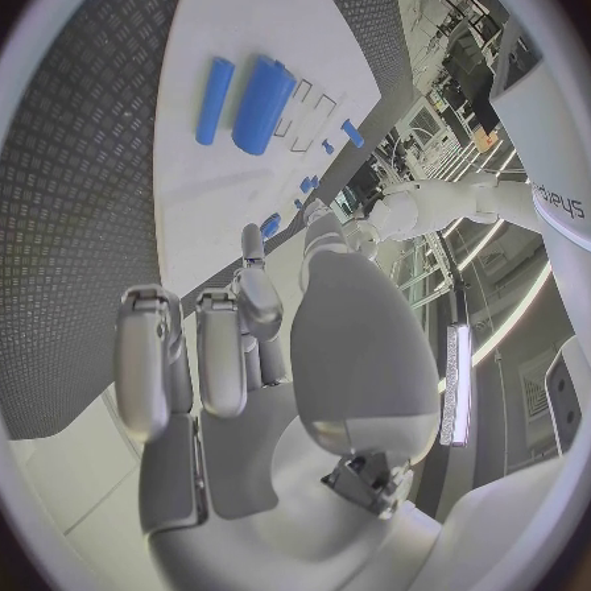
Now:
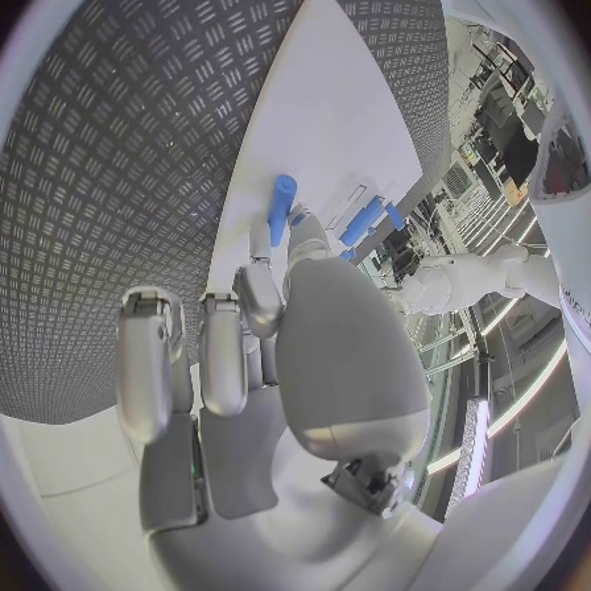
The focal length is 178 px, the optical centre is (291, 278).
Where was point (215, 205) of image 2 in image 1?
[147, 122]
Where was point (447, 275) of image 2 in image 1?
[414, 199]
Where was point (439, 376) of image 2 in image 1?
[418, 311]
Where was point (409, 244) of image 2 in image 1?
[378, 188]
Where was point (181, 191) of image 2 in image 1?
[114, 112]
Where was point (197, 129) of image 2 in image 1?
[124, 52]
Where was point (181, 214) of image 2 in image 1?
[116, 135]
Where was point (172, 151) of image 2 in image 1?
[103, 74]
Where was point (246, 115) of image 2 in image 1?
[165, 31]
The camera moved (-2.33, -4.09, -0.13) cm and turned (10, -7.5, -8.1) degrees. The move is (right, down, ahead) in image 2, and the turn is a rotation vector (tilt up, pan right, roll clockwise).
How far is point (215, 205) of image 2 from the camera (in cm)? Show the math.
Same point in image 1: (147, 122)
Lens distortion: too large to triangulate
Depth by eye ~ 10.2 cm
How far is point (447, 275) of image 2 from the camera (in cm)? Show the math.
Same point in image 1: (414, 199)
Lens distortion: too large to triangulate
Depth by eye ~ 33.5 cm
